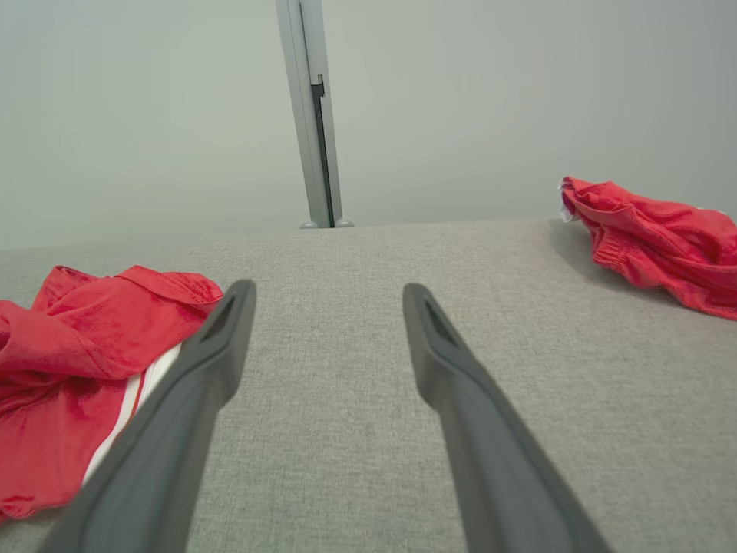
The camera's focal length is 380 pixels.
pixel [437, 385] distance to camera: 8.4 cm
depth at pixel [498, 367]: 23.3 cm
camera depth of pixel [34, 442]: 18.7 cm
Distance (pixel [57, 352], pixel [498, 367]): 25.4 cm
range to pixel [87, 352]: 19.8 cm
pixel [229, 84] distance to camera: 59.6 cm
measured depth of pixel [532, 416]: 20.5 cm
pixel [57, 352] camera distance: 19.1 cm
